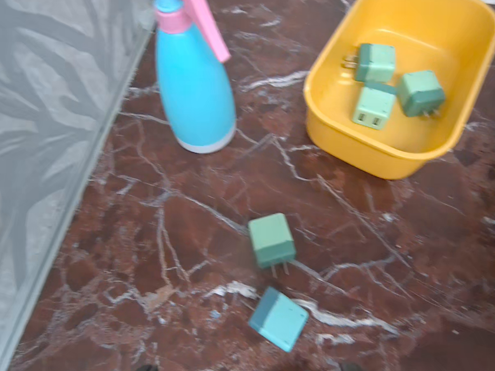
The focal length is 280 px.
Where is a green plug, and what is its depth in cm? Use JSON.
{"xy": [377, 96], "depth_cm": 33.6}
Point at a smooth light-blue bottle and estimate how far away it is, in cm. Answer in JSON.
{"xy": [196, 93], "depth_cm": 28.2}
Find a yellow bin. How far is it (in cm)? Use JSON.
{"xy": [443, 29], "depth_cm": 37.0}
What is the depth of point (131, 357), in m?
0.281
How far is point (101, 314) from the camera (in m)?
0.296
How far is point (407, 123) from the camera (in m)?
0.352
